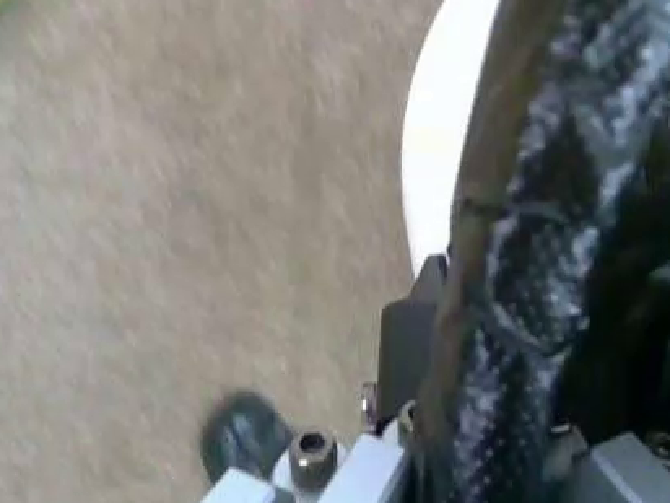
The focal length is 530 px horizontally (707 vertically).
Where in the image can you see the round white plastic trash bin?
(449, 121)

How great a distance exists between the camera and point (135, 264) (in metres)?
0.40

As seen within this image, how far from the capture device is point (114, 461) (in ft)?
1.27

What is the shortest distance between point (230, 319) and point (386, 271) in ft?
0.43

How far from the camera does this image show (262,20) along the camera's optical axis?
0.43 m

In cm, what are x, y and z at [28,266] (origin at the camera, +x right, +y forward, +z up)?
(-20.0, 37.7, -0.8)

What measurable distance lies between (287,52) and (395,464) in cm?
38.2

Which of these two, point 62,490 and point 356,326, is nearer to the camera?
point 62,490

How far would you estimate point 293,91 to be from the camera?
17.14 inches

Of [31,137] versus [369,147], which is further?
[369,147]

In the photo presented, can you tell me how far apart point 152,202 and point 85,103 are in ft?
0.21

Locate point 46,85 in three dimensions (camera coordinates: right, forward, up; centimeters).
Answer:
(-19.1, 38.5, 8.3)

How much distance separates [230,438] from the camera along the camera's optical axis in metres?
0.40

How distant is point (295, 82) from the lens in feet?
1.43

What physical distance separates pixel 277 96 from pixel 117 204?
0.430ft

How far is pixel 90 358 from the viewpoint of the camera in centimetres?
38.5

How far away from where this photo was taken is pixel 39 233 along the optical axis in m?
0.38
